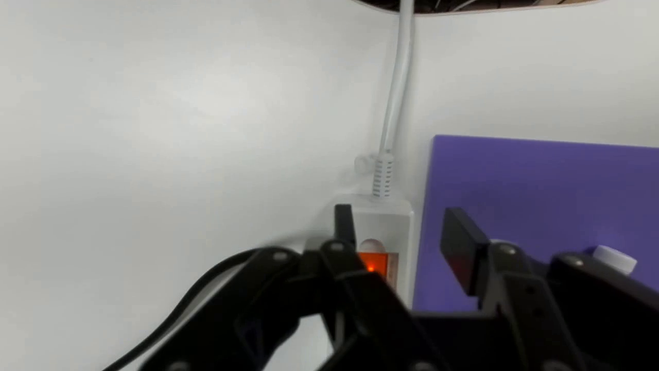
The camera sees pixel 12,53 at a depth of 255 millimetres.
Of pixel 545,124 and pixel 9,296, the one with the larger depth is pixel 9,296.
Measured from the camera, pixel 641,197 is 247 millimetres away.
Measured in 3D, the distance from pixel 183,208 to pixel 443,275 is 188 millimetres.
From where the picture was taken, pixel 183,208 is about 264 millimetres away.
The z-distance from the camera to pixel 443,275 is 264 millimetres.
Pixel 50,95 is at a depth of 257 millimetres.
